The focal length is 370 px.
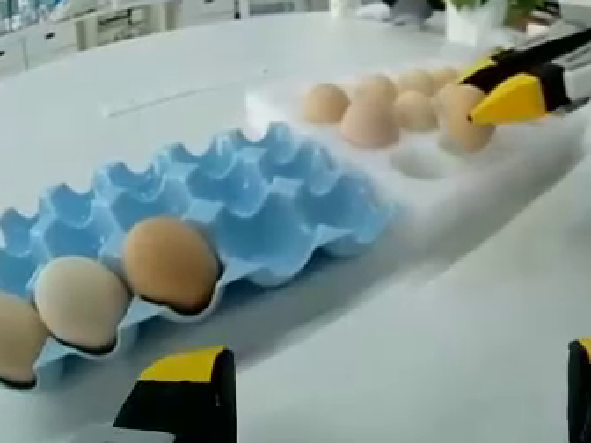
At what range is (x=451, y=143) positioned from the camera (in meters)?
0.251

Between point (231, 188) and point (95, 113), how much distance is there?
32.1 cm

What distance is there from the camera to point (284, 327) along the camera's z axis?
0.175 metres

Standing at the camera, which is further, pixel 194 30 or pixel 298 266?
pixel 194 30

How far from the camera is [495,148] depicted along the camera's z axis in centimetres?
24.4

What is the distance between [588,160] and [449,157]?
0.586 ft

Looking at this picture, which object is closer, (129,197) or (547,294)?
(547,294)

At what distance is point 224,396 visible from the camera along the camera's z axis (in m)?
0.091

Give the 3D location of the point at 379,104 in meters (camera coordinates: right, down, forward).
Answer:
(0.057, -0.082, 0.248)

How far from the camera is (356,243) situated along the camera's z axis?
0.189m

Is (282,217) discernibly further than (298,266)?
Yes

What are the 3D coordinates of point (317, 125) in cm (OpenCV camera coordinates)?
(1.5, -7.2, 27.4)

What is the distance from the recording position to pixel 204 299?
0.154m

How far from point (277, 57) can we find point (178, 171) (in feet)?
1.430

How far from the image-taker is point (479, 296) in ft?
0.576

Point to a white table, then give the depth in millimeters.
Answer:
[398,361], 154 millimeters

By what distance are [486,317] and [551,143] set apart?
0.623 ft

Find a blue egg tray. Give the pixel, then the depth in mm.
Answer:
(213, 210), 185 mm

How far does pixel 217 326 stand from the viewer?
17.7cm
